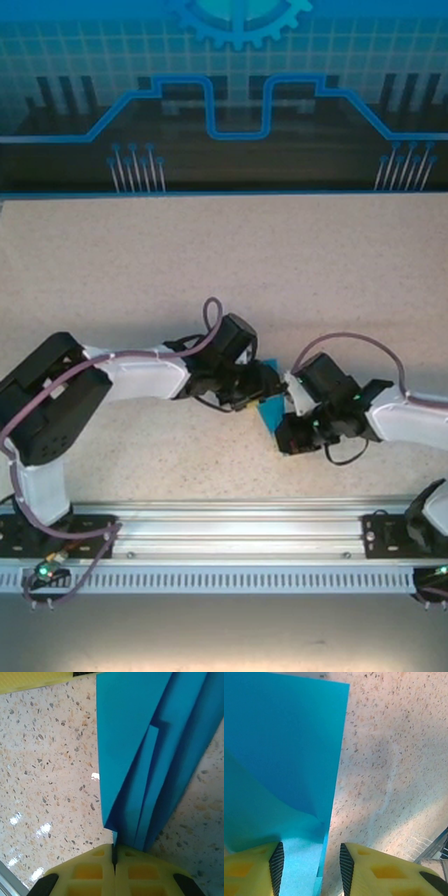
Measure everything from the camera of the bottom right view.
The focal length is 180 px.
gripper-frame offset to the paper plane at pixel (267, 751) = 1.9 cm left, then 5.0 cm up, then 0.9 cm forward
